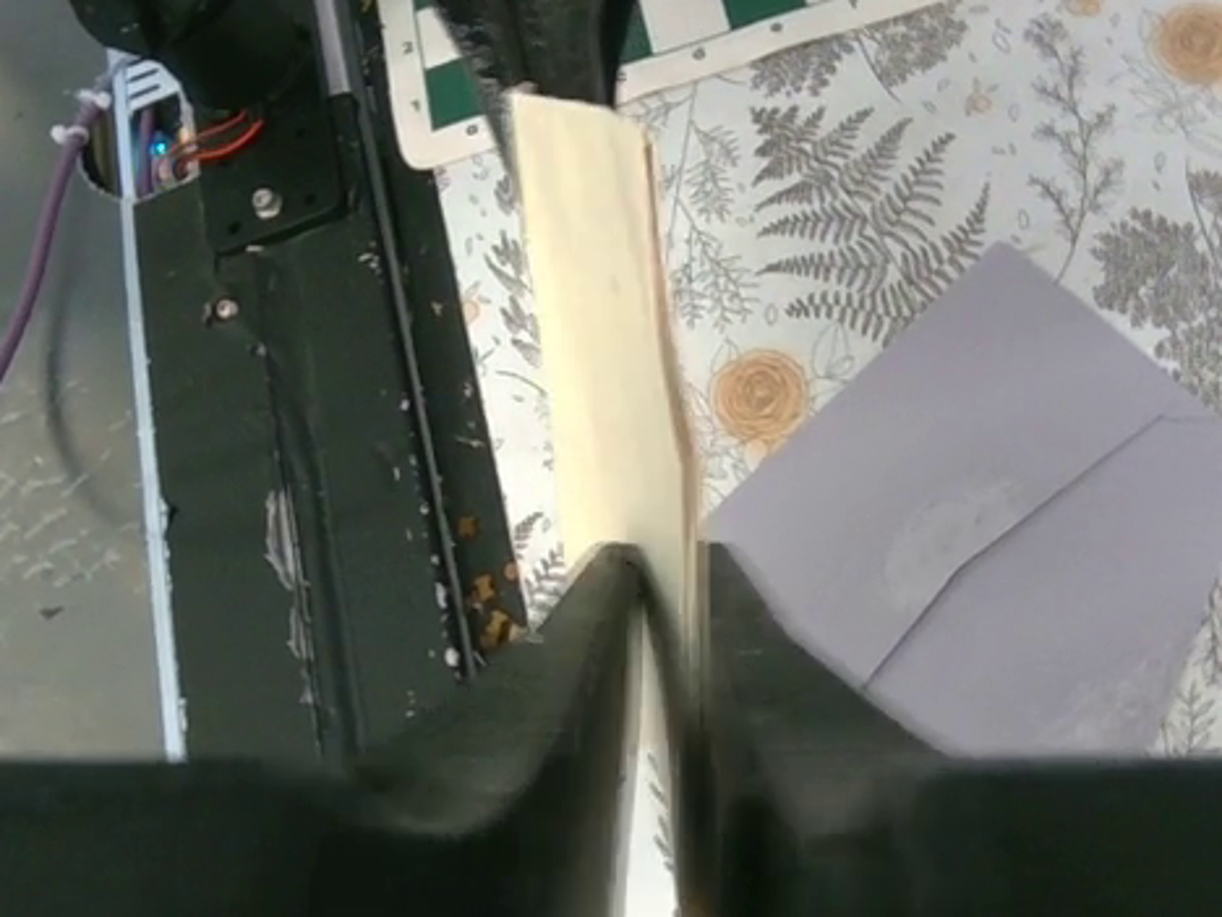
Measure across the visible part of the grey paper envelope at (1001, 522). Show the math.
Actual size ≈ 15.8 cm
Edges: (845, 390), (1177, 673)
Size in the image = √((1177 - 845)² + (673 - 390)²) = 436 px
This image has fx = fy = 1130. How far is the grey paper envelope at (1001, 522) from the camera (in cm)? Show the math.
Distance from the camera = focal length × actual size / size in the image = 1130 × 15.8 / 436 = 40.9 cm
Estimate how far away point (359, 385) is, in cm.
50.0
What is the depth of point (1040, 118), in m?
0.47
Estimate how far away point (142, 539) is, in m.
0.50
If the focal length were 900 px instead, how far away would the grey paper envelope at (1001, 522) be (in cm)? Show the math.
Distance from the camera = focal length × actual size / size in the image = 900 × 15.8 / 436 = 32.6 cm
